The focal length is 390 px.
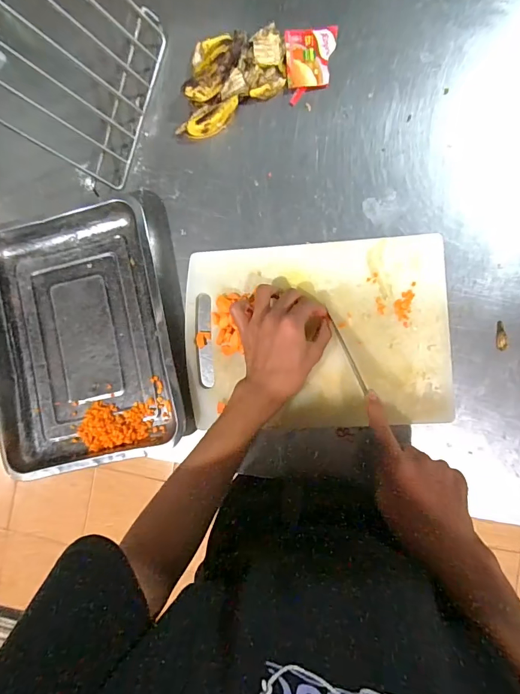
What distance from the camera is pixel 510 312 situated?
0.484m

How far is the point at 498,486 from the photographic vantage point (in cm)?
47.8

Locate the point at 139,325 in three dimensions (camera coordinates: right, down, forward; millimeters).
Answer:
(-169, -31, 545)

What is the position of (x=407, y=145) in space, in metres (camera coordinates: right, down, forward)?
(0.194, -0.266, 0.513)

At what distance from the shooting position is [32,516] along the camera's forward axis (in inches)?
55.87

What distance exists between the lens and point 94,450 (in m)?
0.525

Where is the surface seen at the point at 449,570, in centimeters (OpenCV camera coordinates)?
(17.9, 21.0, 36.6)

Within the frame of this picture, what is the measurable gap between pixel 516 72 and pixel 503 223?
0.198 m

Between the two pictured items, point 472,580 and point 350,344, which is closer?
point 472,580

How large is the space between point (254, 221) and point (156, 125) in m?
0.199

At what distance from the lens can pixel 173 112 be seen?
0.541m

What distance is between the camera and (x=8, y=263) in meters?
0.552

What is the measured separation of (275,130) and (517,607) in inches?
23.22

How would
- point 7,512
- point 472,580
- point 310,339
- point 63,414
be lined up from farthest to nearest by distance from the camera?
point 7,512 → point 63,414 → point 310,339 → point 472,580

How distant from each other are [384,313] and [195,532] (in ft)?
1.120

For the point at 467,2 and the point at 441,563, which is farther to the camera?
the point at 467,2

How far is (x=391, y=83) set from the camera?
0.513 metres

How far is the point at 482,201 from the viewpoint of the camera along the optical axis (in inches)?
19.77

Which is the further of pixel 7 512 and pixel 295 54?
pixel 7 512

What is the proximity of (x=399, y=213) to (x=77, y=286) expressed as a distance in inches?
17.82

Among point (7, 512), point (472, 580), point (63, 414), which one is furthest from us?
point (7, 512)

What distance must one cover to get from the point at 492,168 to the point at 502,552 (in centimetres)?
125.1

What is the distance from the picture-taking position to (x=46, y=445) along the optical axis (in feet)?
1.768
